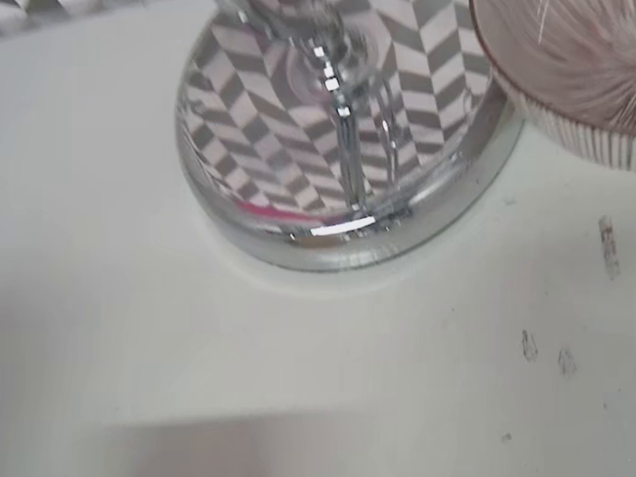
From the lens, the point at (401, 57) is about 245 millimeters away.
Taking the point at (371, 453) as the reference, the point at (150, 44) is farther away by 141 millimeters.
From where the picture was taken, the point at (547, 41) is about 216 millimeters away.
